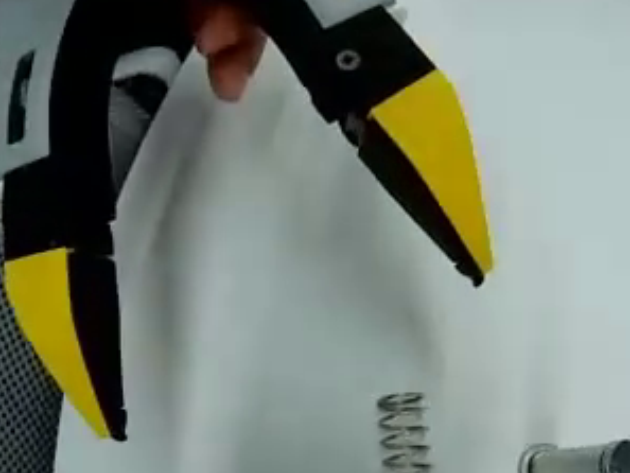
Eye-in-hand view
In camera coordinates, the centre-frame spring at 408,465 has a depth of 5 in.
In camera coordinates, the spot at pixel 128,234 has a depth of 7 in.
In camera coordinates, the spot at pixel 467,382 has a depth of 5 in.
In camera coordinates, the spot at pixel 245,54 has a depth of 5 in.
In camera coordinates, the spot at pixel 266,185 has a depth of 7 in.
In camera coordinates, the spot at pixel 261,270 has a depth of 7 in.
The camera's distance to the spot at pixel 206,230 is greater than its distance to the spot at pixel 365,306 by 1 in.
